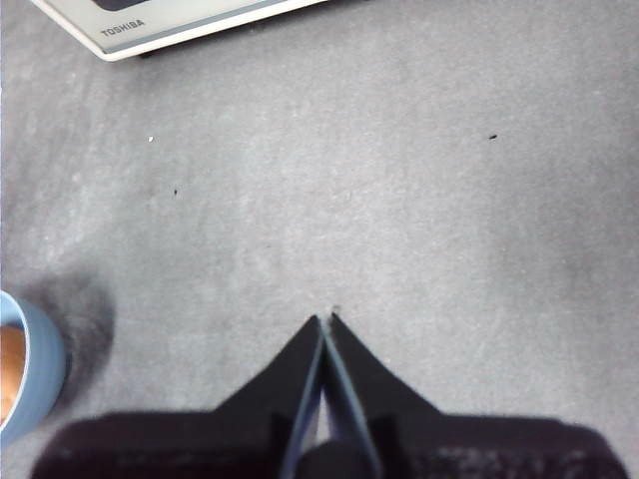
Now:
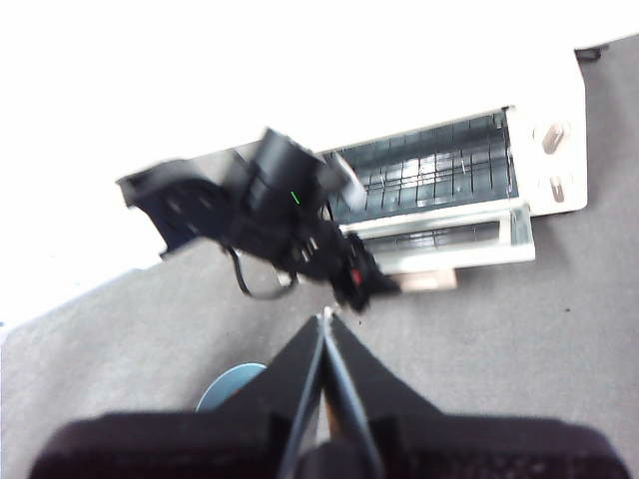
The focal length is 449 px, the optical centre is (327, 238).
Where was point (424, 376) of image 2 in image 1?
[270, 272]
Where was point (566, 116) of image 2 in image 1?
out of view
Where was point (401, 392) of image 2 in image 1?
on the gripper
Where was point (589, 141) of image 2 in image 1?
out of view
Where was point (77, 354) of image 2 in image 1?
out of view
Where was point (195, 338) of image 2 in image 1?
out of view
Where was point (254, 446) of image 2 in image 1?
on the gripper
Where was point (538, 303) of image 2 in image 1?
[446, 130]
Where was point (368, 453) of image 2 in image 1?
on the gripper
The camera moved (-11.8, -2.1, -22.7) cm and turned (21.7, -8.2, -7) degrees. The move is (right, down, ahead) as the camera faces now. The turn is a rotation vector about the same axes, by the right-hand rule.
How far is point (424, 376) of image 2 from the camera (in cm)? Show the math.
Match in image 1: (270, 272)
Lens distortion: small
With the camera's turn undone = (270, 272) rotated by (-21.7, 8.2, 7) degrees = (317, 452)
Parallax in x = 317 - 424 = -107 px
Pixels from centre = 317 - 327 = -10 px
Depth = (focal length * move right - pixels from centre * move ahead) / parallax = (449 * (-11.8) - (-10) * (-22.7)) / (-107) = (-5298.2 - 227) / (-107) = -5525.2 / (-107) = 51.6 cm
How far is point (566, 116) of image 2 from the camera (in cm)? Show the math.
Match in image 1: out of view, so can't triangulate
Depth by eye ~ 45.3 cm
